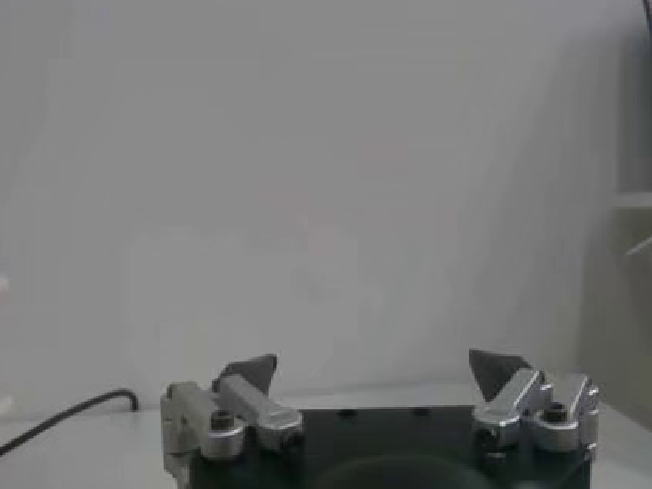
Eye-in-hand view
If I drew a straight line from the surface at x=329, y=294 to the surface at x=326, y=121, how long would it be?
[A] 11.2 centimetres [B] 20.1 centimetres
B
Is the surface at x=0, y=206 less than 90 centimetres from the camera?
[A] Yes [B] No
A
So how far away from us is the surface at x=364, y=115 in this picture?
[A] 30.3 centimetres [B] 116.7 centimetres [C] 15.4 centimetres [D] 59.4 centimetres
D
In this photo, does the surface at x=634, y=321 lie less than 90 centimetres from the point the shot was taken from?
[A] Yes [B] No
A
